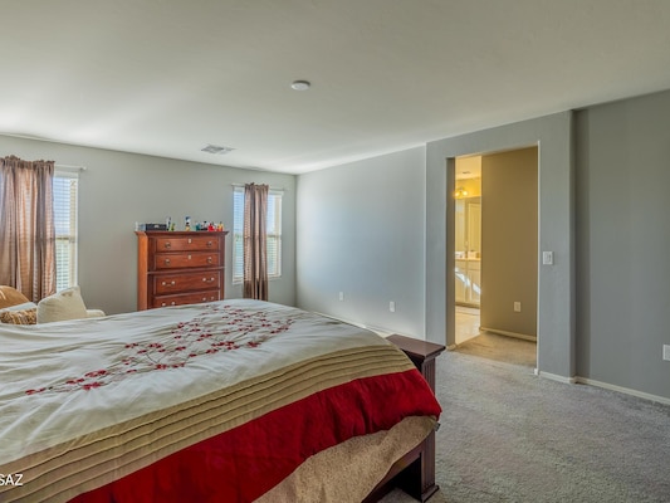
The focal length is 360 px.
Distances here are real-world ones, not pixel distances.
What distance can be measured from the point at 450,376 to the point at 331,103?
2.75m

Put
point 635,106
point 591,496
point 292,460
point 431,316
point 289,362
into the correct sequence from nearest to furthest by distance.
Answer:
point 292,460 → point 289,362 → point 591,496 → point 635,106 → point 431,316

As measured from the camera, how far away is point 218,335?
1.94 m

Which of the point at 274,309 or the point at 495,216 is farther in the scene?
the point at 495,216

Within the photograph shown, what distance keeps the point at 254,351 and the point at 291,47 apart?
178 cm

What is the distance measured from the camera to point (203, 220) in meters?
5.38

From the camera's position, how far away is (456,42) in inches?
85.3

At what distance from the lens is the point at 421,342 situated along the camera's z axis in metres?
2.23

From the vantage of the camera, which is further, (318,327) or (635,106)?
(635,106)

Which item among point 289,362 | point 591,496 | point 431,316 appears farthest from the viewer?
point 431,316

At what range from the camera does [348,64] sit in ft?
7.97

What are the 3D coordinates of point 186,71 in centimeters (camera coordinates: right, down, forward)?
(-103, -124, 246)

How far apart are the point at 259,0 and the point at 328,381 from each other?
1821 millimetres

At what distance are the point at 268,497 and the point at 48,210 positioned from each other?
4336 mm

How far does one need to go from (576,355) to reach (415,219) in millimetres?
2238

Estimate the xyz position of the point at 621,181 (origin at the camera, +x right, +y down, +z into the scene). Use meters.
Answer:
(2.45, -0.60, 3.21)

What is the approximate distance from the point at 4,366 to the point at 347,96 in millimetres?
2736

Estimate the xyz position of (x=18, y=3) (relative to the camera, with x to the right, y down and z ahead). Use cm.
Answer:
(-155, -121, 172)

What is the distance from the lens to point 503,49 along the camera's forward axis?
89.2 inches

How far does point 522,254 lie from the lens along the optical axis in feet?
16.4

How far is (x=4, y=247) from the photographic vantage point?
12.3 feet

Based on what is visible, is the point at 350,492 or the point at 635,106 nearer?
the point at 350,492

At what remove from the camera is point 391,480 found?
1929 millimetres
